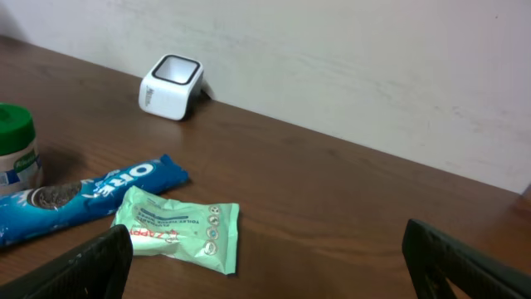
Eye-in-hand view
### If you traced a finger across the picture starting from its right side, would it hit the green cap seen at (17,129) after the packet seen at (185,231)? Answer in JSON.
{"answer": "yes"}

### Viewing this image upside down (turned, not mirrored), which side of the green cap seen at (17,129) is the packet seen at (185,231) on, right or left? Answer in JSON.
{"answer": "left"}

